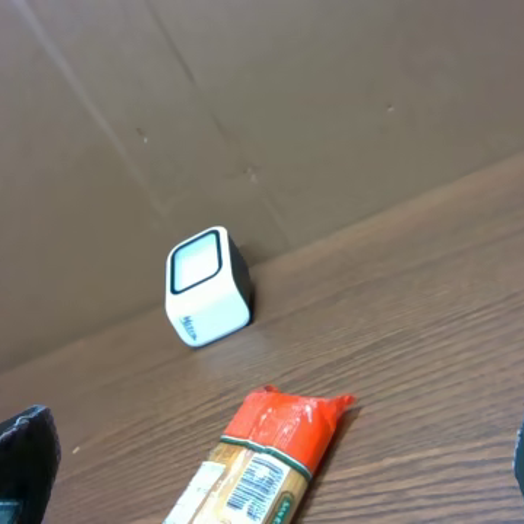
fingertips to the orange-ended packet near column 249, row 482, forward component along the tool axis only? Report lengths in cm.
roughly 13.9 cm
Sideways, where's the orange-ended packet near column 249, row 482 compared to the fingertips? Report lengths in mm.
23 mm left
